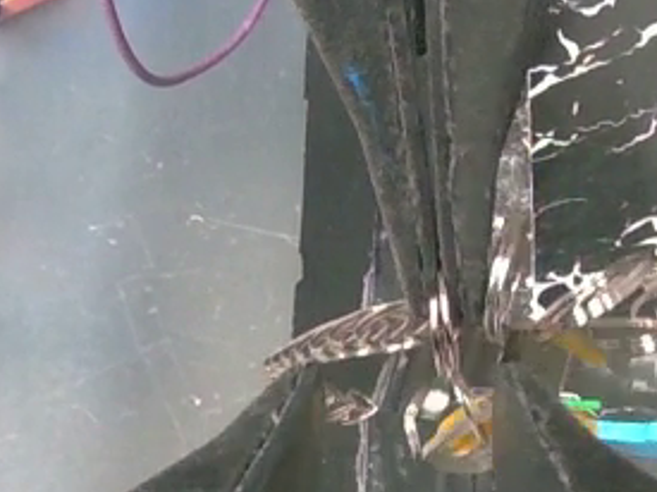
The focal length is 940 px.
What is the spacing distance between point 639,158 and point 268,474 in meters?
0.397

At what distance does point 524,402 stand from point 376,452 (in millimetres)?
383

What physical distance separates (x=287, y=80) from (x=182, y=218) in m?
0.118

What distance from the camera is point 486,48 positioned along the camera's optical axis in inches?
4.93

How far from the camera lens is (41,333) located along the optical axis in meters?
0.708

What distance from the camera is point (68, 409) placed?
66.2 centimetres

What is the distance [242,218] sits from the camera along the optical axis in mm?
614

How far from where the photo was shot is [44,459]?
66.1 cm

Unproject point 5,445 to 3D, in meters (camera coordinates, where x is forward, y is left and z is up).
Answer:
(0.692, 0.230, -0.143)

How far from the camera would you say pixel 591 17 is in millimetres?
498

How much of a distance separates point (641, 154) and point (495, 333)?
0.325m

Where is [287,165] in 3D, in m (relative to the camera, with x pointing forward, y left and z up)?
(0.604, 0.025, 0.051)

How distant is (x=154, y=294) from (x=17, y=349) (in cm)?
14.2

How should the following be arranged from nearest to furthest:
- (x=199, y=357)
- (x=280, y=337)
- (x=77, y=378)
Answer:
1. (x=280, y=337)
2. (x=199, y=357)
3. (x=77, y=378)

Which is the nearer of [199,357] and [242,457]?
[242,457]

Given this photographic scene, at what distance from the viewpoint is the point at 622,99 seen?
0.471 metres

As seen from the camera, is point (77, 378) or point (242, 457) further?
point (77, 378)

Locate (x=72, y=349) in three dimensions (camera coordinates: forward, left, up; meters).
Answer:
(0.679, 0.179, -0.074)

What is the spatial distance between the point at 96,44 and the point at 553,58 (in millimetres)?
421

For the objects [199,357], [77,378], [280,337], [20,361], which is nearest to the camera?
[280,337]

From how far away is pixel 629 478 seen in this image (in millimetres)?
91

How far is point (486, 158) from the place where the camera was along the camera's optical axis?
13.6cm

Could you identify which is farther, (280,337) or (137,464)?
(137,464)
